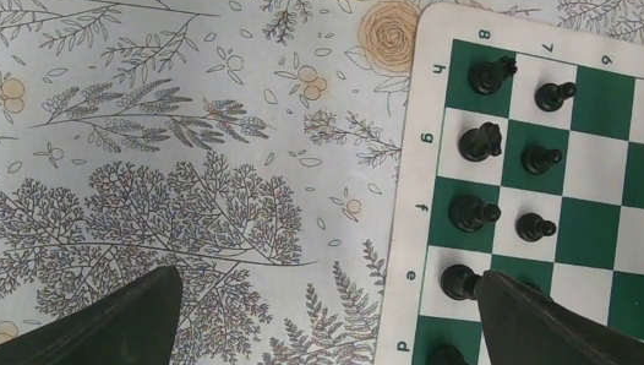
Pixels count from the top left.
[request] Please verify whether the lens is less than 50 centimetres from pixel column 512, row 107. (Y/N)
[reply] Y
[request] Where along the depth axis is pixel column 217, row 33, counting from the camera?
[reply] It's roughly 27.0 centimetres from the lens.
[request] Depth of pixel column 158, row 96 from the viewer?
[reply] Depth: 26.5 centimetres.
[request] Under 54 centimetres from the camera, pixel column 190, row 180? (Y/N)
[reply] Y
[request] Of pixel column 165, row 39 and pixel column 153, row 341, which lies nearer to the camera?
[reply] Pixel column 153, row 341 is in front.
